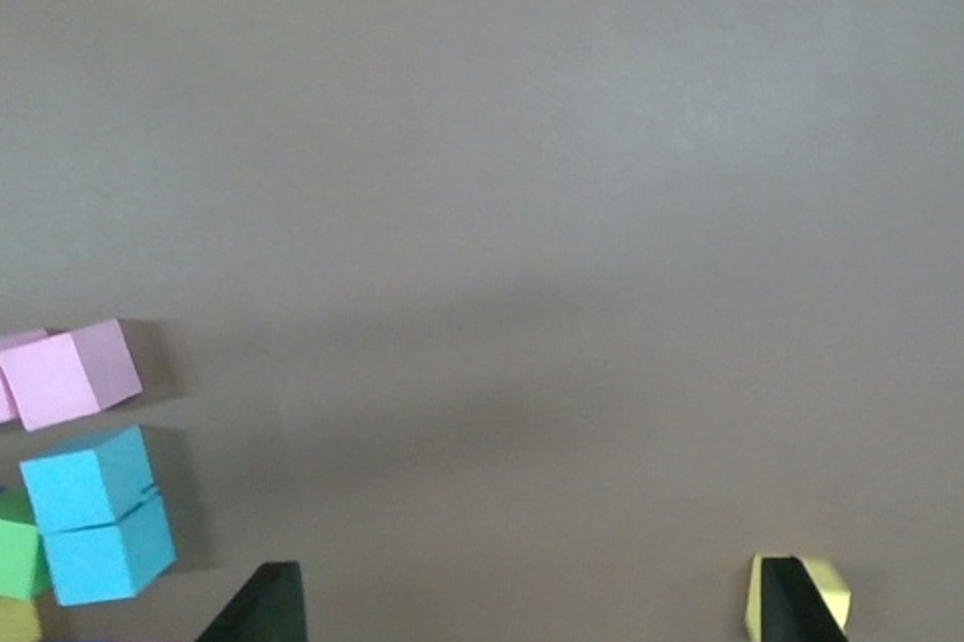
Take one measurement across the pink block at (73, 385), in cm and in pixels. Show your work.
Real span ≈ 6.1 cm
Edges: (59, 336), (82, 415)
Span in pixels = √((82 - 59)² + (415 - 336)²) = 82 px
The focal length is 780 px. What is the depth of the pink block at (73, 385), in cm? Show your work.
Depth = focal length · real span / span in pixels = 780 · 6.1 / 82 = 58.0 cm
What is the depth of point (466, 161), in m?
0.607
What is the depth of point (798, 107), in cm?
60.0
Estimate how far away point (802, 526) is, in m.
0.646
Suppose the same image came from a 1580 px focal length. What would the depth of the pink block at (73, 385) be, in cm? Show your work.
Depth = focal length · real span / span in pixels = 1580 · 6.1 / 82 = 117.5 cm
